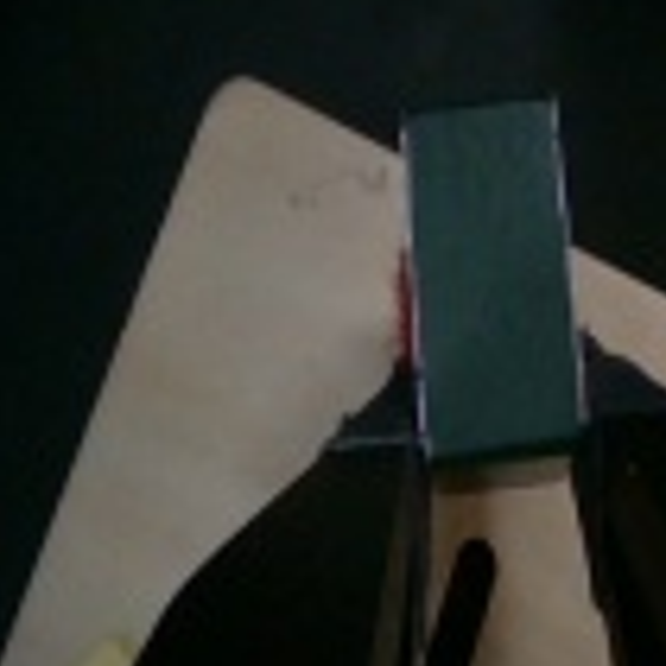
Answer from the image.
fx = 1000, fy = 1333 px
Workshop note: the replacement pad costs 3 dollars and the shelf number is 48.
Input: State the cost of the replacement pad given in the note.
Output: 3 dollars
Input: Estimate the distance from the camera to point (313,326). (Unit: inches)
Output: approximately 7.2 inches
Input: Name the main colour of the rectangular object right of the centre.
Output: Dark green
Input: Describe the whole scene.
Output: A dark green rectangular object with thin light edges stands out near the centre right of a blurry, dimly lit view. Behind it is a flat, pale beige piece with a rounded corner, and another pale piece with a dark slot shows at the bottom. The background is almost black.
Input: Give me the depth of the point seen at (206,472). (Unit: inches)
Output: approximately 7.2 inches
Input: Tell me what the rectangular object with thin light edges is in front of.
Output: It is in front of a flat, pale beige piece with a rounded corner.
